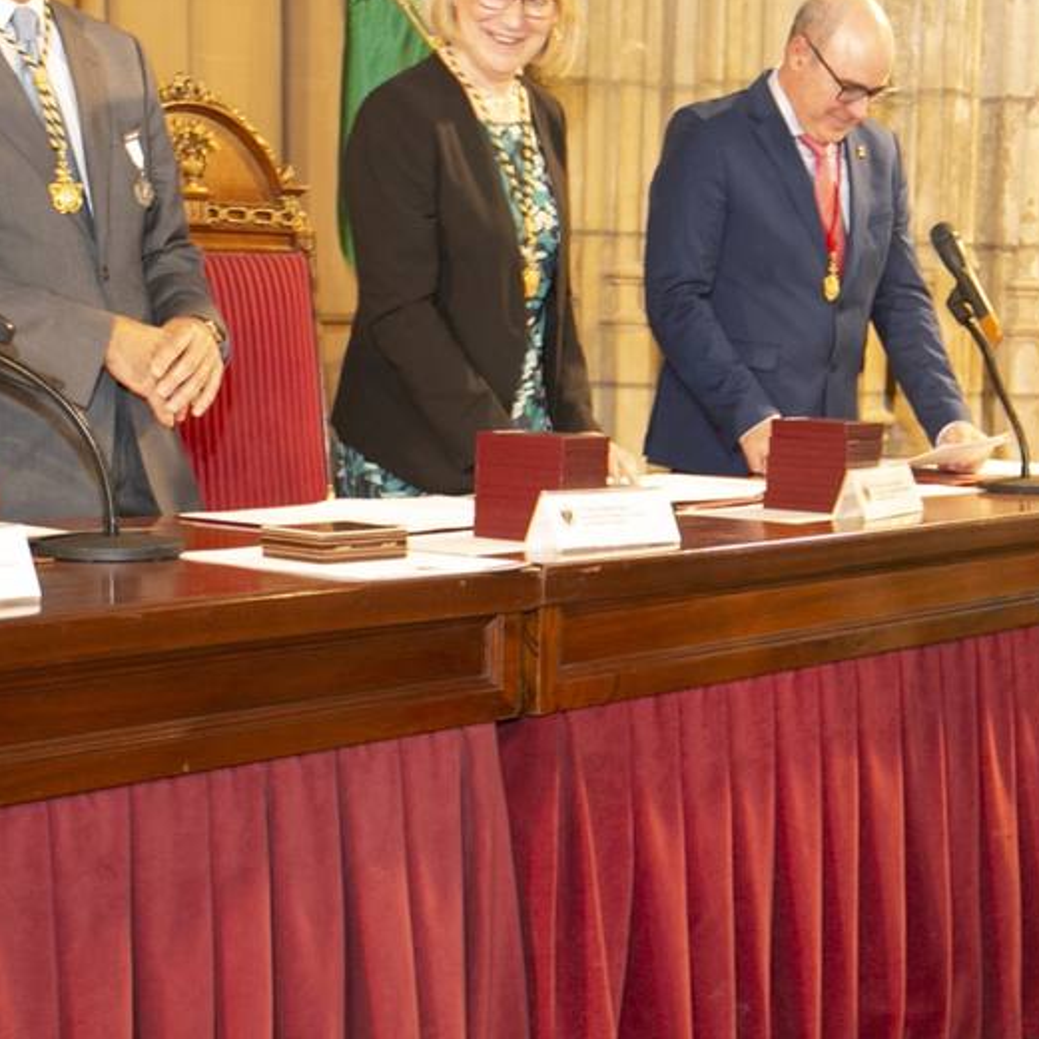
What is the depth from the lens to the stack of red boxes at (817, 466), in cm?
292.0
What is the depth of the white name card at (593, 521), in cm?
242.0
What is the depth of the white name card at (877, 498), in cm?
287.3
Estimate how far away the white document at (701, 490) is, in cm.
318.4
